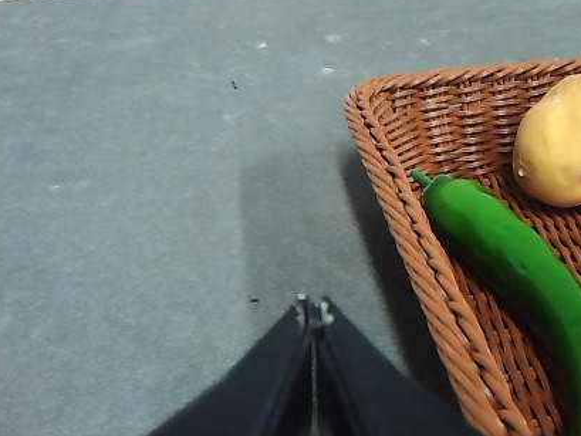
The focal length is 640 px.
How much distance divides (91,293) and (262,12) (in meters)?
0.417

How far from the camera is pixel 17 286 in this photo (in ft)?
1.067

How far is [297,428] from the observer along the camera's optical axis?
0.352 ft

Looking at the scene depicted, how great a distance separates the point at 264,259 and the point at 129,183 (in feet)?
0.375

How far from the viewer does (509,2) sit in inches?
25.19

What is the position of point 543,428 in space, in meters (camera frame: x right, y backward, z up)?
(0.089, -0.229, -0.074)

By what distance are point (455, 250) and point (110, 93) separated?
321mm

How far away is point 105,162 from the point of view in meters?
0.418

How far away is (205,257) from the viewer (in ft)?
1.098

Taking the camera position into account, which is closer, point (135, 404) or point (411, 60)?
point (135, 404)

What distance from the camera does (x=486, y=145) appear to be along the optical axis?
36.5 cm

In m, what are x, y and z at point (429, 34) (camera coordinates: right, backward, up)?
(0.126, -0.576, 0.167)

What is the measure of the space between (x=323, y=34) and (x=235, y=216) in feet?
0.954

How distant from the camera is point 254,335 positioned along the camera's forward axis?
11.38 inches

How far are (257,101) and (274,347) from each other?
39.0 cm

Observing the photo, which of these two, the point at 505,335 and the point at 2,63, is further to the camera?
the point at 2,63

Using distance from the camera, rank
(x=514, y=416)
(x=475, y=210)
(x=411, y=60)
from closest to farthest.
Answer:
1. (x=514, y=416)
2. (x=475, y=210)
3. (x=411, y=60)

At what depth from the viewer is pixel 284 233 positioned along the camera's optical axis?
348 millimetres

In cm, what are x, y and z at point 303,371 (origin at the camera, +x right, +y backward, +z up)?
(0.2, -10.9, -2.6)

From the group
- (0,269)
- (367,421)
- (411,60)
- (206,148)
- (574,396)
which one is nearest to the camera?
(367,421)

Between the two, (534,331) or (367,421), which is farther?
(534,331)

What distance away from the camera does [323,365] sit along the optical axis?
0.110m

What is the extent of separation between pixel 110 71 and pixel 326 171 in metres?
0.241
